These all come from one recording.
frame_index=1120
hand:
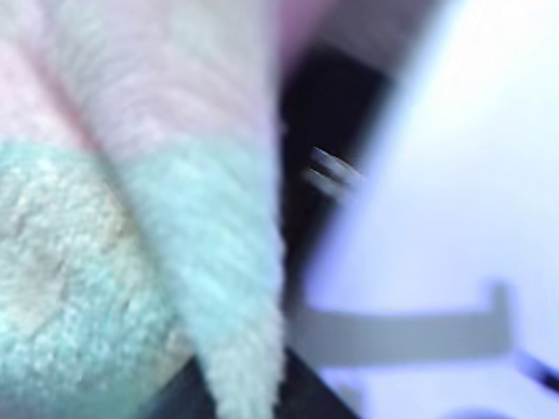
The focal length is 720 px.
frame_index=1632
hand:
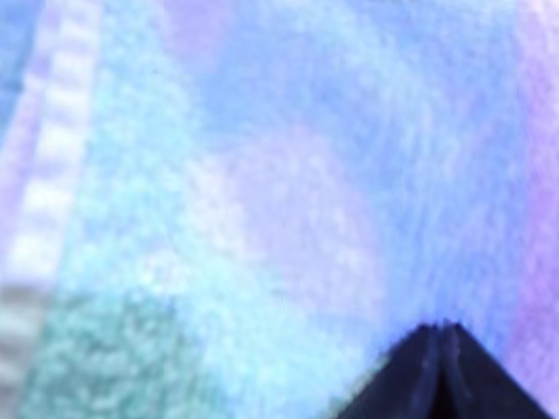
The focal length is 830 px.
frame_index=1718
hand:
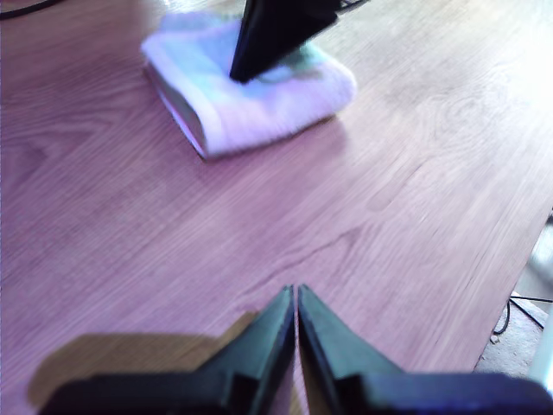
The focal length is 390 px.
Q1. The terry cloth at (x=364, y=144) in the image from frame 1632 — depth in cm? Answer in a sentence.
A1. The scene depth at the terry cloth at (x=364, y=144) in the image from frame 1632 is 14.5 cm.

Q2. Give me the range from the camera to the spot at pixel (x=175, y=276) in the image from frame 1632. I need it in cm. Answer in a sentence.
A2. From the lens, the spot at pixel (x=175, y=276) in the image from frame 1632 is about 12.6 cm away.

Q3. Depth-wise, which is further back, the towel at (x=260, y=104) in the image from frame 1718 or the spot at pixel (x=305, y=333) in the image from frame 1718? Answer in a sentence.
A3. As for the towel at (x=260, y=104) in the image from frame 1718 and the spot at pixel (x=305, y=333) in the image from frame 1718, the farther away is the towel at (x=260, y=104) in the image from frame 1718.

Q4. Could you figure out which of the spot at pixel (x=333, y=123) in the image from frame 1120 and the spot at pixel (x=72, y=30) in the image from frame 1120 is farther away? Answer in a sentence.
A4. Between the spot at pixel (x=333, y=123) in the image from frame 1120 and the spot at pixel (x=72, y=30) in the image from frame 1120, the one lying at greater depth is the spot at pixel (x=333, y=123) in the image from frame 1120.

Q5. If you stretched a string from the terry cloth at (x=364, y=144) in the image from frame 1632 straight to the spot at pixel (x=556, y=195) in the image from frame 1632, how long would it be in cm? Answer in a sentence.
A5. The straight-line distance between the terry cloth at (x=364, y=144) in the image from frame 1632 and the spot at pixel (x=556, y=195) in the image from frame 1632 is 3.7 cm.

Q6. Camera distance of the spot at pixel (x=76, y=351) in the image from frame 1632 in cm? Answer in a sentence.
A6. The camera sees the spot at pixel (x=76, y=351) in the image from frame 1632 at a depth of 11.9 cm.

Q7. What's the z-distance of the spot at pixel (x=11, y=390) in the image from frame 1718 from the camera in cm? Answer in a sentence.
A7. The distance between the lens and the spot at pixel (x=11, y=390) in the image from frame 1718 is 17.0 cm.

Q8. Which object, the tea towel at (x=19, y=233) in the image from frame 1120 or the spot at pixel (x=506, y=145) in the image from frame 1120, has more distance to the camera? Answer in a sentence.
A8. Seen from the camera, of the tea towel at (x=19, y=233) in the image from frame 1120 and the spot at pixel (x=506, y=145) in the image from frame 1120 the further one is the spot at pixel (x=506, y=145) in the image from frame 1120.

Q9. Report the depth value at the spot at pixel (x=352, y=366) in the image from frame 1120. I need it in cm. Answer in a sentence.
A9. Relative to the camera, the spot at pixel (x=352, y=366) in the image from frame 1120 sits at a depth of 18.4 cm.

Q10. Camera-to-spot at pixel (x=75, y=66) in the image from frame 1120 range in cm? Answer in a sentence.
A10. The scene depth at the spot at pixel (x=75, y=66) in the image from frame 1120 is 16.0 cm.

